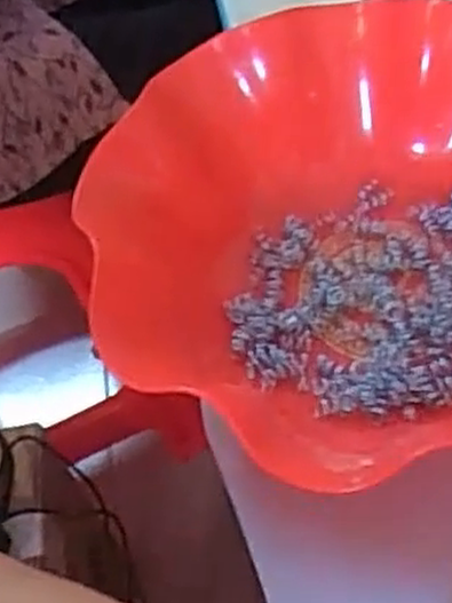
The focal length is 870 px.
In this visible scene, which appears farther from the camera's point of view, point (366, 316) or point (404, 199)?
point (404, 199)

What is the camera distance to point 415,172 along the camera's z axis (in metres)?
0.390

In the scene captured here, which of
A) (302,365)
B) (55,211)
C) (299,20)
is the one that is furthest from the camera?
(55,211)

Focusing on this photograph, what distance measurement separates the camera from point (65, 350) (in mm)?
1253

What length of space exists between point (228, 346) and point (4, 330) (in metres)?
1.033

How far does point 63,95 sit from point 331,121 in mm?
403

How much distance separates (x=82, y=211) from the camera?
1.081 feet

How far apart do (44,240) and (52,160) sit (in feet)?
0.348

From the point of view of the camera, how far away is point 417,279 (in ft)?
1.191

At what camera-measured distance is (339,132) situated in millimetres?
399

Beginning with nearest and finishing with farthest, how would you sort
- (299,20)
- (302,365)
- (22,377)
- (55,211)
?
(302,365), (299,20), (55,211), (22,377)

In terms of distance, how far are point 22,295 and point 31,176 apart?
0.585m

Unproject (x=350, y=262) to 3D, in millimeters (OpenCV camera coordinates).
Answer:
(55, -17, 376)

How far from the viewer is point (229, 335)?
0.355 m

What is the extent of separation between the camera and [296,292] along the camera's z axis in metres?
0.368

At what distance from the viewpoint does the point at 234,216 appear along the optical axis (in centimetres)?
38.3

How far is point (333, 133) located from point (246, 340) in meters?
0.113

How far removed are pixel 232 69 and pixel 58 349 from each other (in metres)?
0.922

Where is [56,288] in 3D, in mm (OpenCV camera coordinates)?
(-244, -20, 1289)

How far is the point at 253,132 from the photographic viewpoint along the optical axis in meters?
0.387

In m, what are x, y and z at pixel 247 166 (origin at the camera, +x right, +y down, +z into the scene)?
(0.010, -0.061, 0.387)

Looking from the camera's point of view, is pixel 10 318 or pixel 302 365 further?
pixel 10 318
